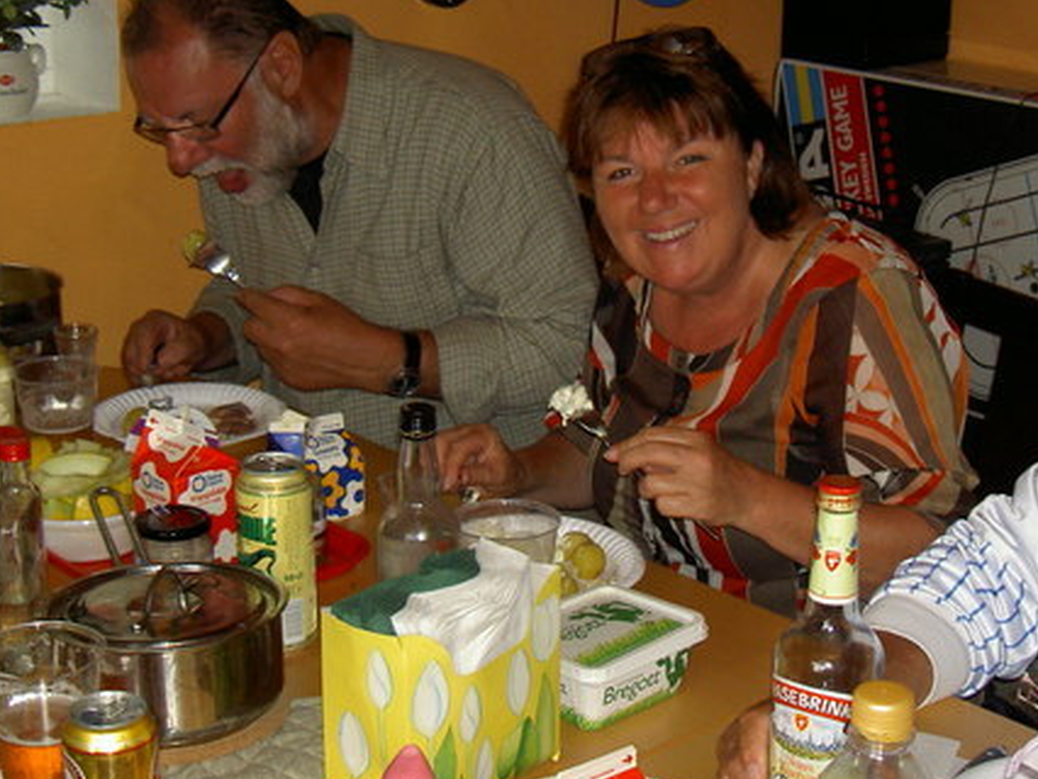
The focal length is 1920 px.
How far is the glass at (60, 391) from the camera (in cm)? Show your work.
Endpoints: (54, 354), (54, 438)
Actual size ≈ 10.1 cm
Apparent size = 438 - 354 = 84 px
Depth = focal length × actual size / apparent size = 1920 × 10.1 / 84 = 230.9 cm
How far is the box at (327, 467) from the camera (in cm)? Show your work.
Endpoints: (287, 409), (364, 513)
Actual size ≈ 13.7 cm
Apparent size = √((364 - 287)² + (513 - 409)²) = 129 px
Depth = focal length × actual size / apparent size = 1920 × 13.7 / 129 = 203.9 cm
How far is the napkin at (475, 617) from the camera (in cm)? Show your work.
Endpoints: (392, 619), (559, 618)
Actual size ≈ 12.7 cm
Apparent size = √((559 - 392)² + (619 - 618)²) = 167 px
Depth = focal length × actual size / apparent size = 1920 × 12.7 / 167 = 146.0 cm
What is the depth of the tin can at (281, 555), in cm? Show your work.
Endpoints: (283, 453), (287, 648)
Actual size ≈ 17.4 cm
Apparent size = √((287 - 283)² + (648 - 453)²) = 195 px
Depth = focal length × actual size / apparent size = 1920 × 17.4 / 195 = 171.3 cm
